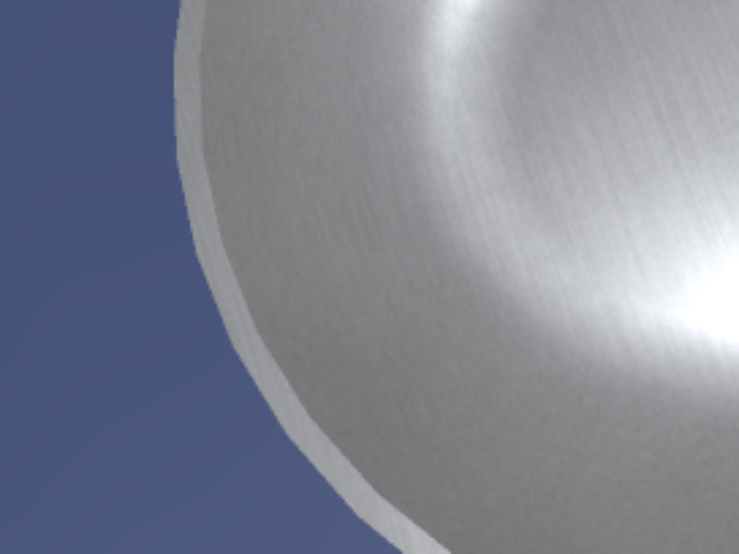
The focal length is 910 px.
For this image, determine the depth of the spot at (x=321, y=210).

It's roughly 108 millimetres from the lens.

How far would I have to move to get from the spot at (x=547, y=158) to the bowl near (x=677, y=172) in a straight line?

Approximately 14 millimetres.

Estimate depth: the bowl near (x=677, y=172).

It's roughly 113 millimetres from the lens.

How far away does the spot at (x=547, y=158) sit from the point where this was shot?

It's roughly 116 millimetres from the lens.

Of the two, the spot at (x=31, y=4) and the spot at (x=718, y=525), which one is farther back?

The spot at (x=31, y=4), I'd say.

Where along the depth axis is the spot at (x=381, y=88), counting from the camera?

Somewhere near 115 millimetres.

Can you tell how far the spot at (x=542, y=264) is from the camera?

114 millimetres.

